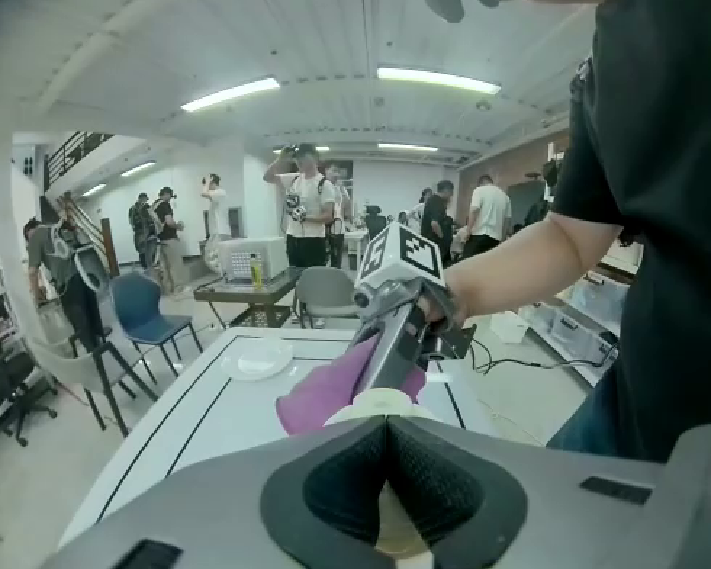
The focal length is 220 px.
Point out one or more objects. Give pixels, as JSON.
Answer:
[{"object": "cream wall", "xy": [393, 518]}]

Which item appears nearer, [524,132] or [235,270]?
[235,270]

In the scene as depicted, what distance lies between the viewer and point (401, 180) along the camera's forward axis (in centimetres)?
617.4

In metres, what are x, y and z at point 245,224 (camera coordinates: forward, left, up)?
(4.997, 2.597, 1.449)

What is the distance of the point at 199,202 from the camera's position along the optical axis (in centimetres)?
490.9

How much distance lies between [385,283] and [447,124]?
17.857ft

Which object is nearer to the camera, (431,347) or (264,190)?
(431,347)

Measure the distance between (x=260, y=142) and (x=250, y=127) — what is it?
66.3cm

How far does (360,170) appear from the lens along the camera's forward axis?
6.21 m

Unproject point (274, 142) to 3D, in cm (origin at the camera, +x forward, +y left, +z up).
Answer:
(528.0, 217.0, 373.3)

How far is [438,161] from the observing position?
19.225 ft

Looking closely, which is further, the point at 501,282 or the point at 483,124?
the point at 483,124

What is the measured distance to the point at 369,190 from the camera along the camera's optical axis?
6338mm

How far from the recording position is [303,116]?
13.928 feet

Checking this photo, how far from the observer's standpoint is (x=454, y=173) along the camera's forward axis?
5.94 meters

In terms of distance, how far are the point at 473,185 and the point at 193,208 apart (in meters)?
7.20

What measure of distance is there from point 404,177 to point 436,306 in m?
6.88

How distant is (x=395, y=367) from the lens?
162 mm
